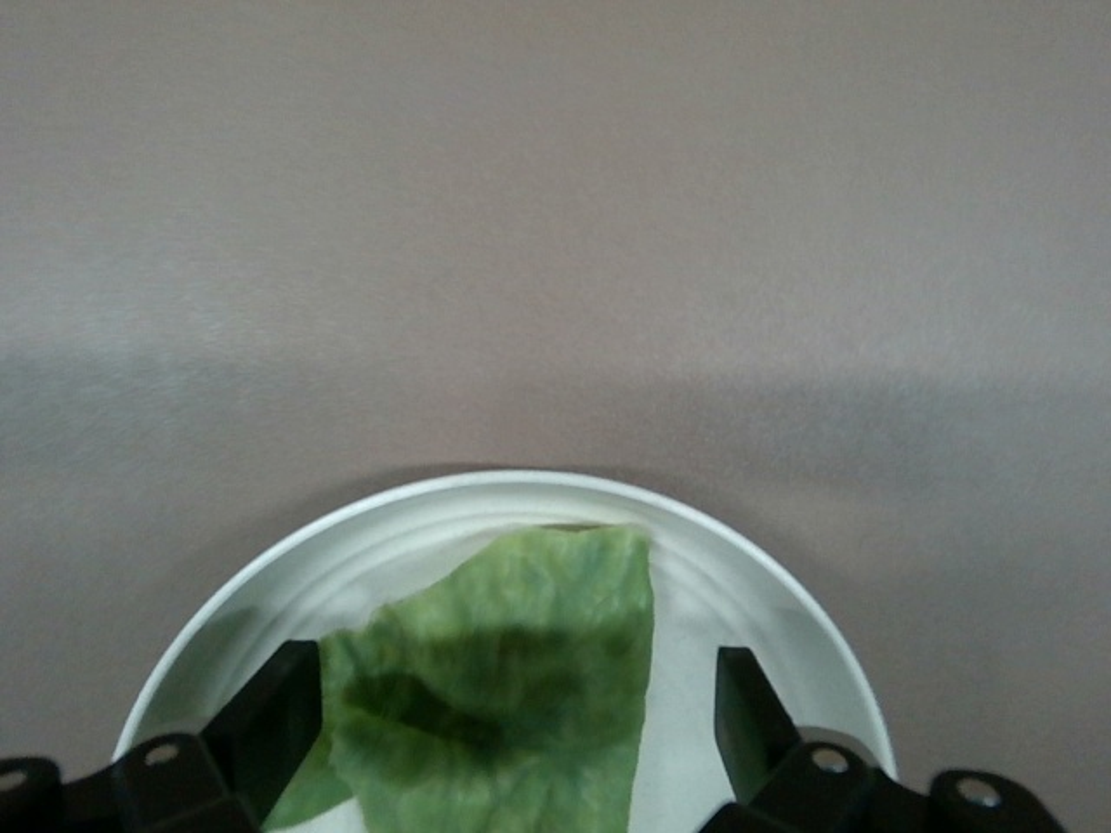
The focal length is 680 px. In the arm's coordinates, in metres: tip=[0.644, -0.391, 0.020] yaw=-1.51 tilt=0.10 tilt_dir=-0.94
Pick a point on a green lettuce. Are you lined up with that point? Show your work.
Green lettuce: at (483, 703)
Spot straight below the gripper: (518, 672)
Error right in the image ≈ -0.009 m
Error up in the image ≈ -0.007 m
Image right, in the arm's axes = (cos(yaw), sin(yaw)) = (cos(-1.51), sin(-1.51)) = (0.061, -0.998)
Image up, in the arm's axes = (-sin(yaw), cos(yaw)) = (0.998, 0.061)
Move = error right × image right + error up × image up = -0.009 × (0.061, -0.998) + (-0.007) × (0.998, 0.061) = (-0.008, 0.009) m
Goal = tip + move = (0.644, -0.391) + (-0.008, 0.009) = (0.636, -0.382) m
Length of the move = √((-0.008)² + 0.009²) = 0.012 m
Lined up (within 0.02 m)? 0.012 < 0.02, so yes
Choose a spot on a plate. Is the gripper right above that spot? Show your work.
Plate: at (394, 542)
Spot straight below the gripper: (518, 672)
Error right in the image ≈ -0.030 m
Error up in the image ≈ 0.033 m
Image right, in the arm's axes = (cos(yaw), sin(yaw)) = (cos(-1.51), sin(-1.51)) = (0.061, -0.998)
Image up, in the arm's axes = (-sin(yaw), cos(yaw)) = (0.998, 0.061)
Move = error right × image right + error up × image up = -0.030 × (0.061, -0.998) + 0.033 × (0.998, 0.061) = (0.031, 0.032) m
Goal = tip + move = (0.644, -0.391) + (0.031, 0.032) = (0.675, -0.359) m
Length of the move = √(0.031² + 0.032²) = 0.045 m
Lined up (within 0.02 m)? 0.045 ≥ 0.02, so no
